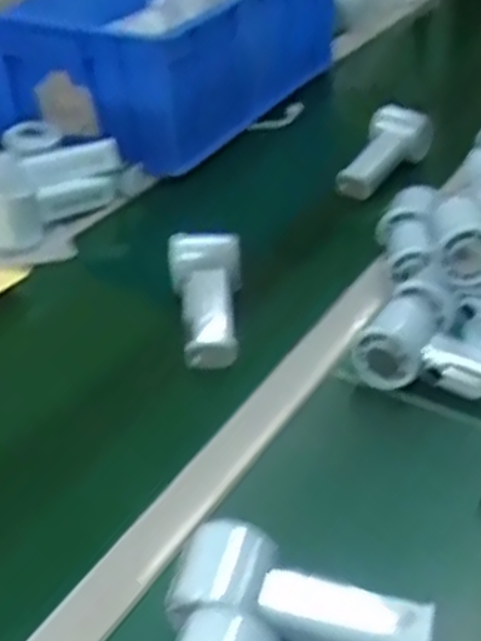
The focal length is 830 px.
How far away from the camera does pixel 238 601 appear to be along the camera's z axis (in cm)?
45.8

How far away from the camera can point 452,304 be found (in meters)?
0.695

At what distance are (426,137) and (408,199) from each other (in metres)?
0.220

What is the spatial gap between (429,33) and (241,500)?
2.044 m

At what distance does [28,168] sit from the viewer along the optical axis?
3.155 ft

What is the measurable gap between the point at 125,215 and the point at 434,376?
0.564 meters

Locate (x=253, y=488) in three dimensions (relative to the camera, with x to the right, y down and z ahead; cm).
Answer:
(1.1, 14.8, 72.4)

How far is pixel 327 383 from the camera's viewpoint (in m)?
0.702

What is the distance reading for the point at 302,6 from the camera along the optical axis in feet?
4.489

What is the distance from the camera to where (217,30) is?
1.089 metres

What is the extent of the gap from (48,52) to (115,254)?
25.0cm

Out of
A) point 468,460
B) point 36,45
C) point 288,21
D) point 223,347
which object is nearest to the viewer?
point 468,460

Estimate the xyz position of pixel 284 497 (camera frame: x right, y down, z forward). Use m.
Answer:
(0.038, 0.155, 0.716)

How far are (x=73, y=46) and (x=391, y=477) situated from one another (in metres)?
0.632

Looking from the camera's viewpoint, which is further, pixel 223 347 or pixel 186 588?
pixel 223 347

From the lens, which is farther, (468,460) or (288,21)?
(288,21)

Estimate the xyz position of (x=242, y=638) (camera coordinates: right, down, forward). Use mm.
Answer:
(1, 174, 443)

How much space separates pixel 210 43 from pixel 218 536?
75.8 cm

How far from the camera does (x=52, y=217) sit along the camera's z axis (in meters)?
0.922

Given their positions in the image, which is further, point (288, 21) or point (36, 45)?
point (288, 21)

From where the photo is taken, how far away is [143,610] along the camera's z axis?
47.6 centimetres

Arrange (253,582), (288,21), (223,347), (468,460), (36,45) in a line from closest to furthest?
(253,582)
(468,460)
(223,347)
(36,45)
(288,21)

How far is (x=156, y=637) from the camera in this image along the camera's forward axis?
1.539 ft
